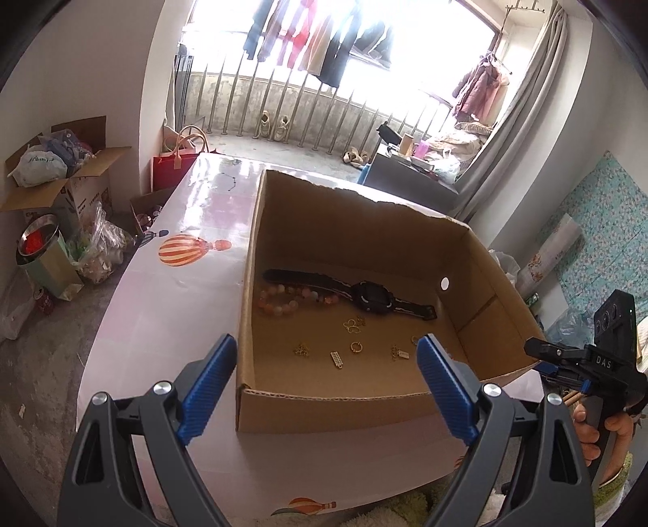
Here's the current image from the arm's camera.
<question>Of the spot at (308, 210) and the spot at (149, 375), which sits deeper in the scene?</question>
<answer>the spot at (308, 210)</answer>
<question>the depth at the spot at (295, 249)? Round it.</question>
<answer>11 inches</answer>
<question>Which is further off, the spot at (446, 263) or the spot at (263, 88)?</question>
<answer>the spot at (263, 88)</answer>
